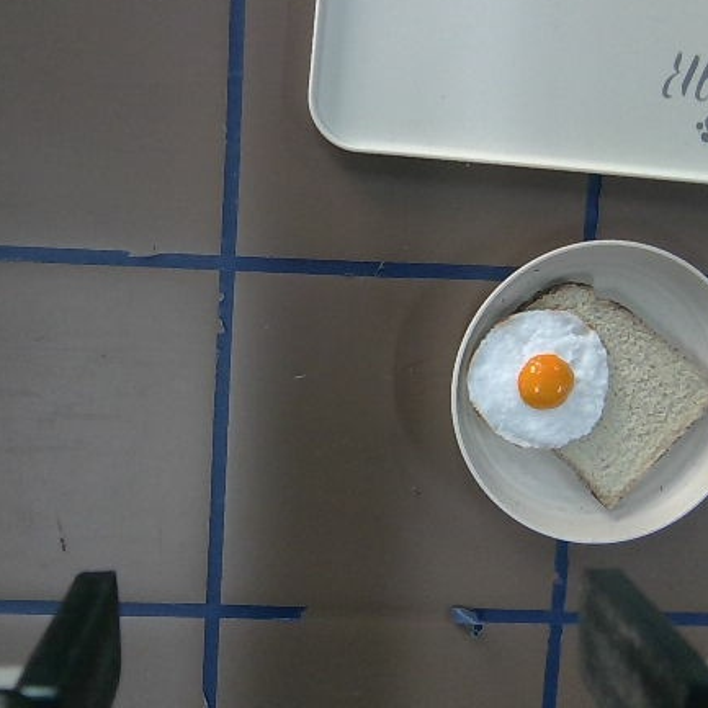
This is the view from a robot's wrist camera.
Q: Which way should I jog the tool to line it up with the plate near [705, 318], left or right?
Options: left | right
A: right
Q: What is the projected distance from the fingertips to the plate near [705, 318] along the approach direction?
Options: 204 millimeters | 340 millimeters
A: 340 millimeters
